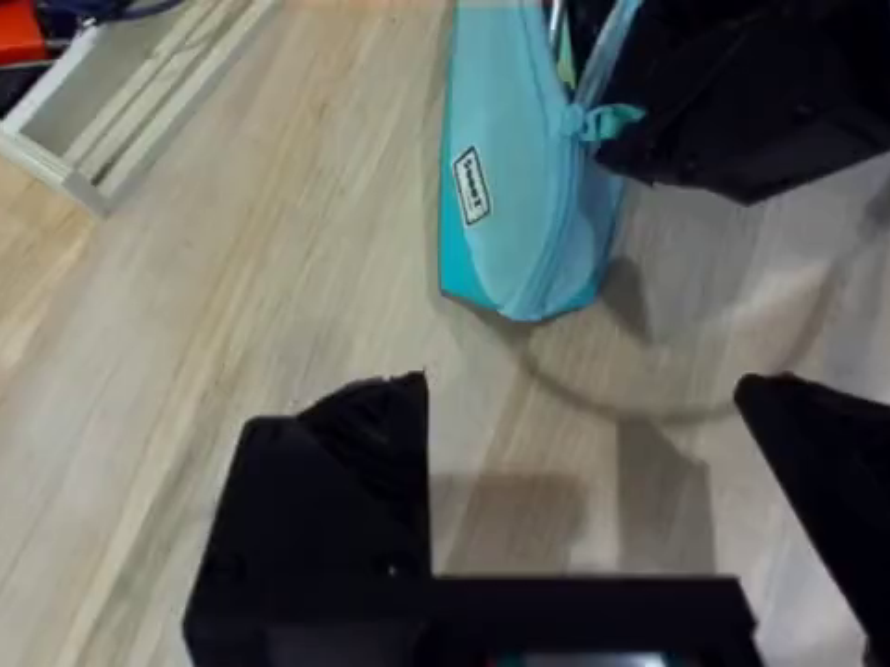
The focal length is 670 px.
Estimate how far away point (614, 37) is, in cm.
26.8
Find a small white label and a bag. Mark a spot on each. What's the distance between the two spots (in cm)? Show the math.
Small white label: pixel (468, 169), depth: about 30.7 cm
Bag: pixel (531, 195), depth: about 27.2 cm
Offset across the image: about 3.0 cm
Depth offset = 30.7 - 27.2 = 3.5 cm
Total distance = sqrt(offset across the image^2 + depth offset^2) = sqrt(3.0^2 + 3.5^2) = 4.6 cm
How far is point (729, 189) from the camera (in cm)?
20.8
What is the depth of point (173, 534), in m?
0.311
